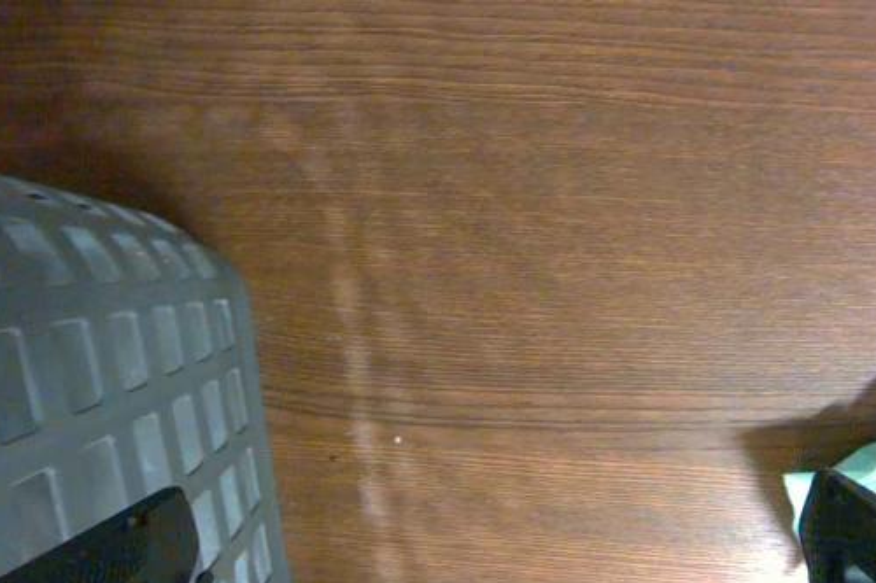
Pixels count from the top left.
the grey perforated basket at [91, 391] lateral offset from the jaws (centimeters): left: 11.0
the grey perforated basket at [91, 391] approach depth from the gripper tips (centimeters): 6.2
